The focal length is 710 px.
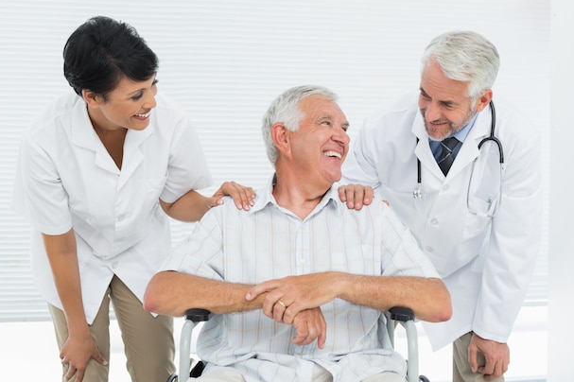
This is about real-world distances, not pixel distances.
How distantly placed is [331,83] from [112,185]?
1.89 m

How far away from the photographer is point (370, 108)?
3835 mm

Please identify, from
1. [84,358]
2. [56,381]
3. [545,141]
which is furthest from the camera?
[545,141]

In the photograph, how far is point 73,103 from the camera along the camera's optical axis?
2155mm

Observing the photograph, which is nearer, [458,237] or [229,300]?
[229,300]

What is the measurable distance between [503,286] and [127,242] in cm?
119

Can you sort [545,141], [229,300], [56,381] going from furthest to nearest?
[545,141] → [56,381] → [229,300]

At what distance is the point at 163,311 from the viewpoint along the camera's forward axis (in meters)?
1.88

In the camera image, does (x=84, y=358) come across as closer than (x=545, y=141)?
Yes

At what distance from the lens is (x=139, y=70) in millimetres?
1899

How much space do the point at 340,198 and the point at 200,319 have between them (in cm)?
56

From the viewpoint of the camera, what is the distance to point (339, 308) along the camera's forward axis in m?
1.99

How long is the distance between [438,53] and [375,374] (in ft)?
2.96

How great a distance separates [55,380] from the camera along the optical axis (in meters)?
3.41

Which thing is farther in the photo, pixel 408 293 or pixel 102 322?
pixel 102 322

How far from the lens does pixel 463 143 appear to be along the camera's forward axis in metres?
2.16

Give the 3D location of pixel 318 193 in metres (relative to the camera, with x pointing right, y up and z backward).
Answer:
(0.09, -0.01, -2.10)

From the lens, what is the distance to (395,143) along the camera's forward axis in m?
2.30

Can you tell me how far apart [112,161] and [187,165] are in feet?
0.81

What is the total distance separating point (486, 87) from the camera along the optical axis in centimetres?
203

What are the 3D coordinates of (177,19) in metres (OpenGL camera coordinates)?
(-0.56, 0.88, -3.63)

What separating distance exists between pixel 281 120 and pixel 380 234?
45cm

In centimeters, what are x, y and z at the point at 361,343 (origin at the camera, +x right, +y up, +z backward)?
(21, -42, -197)
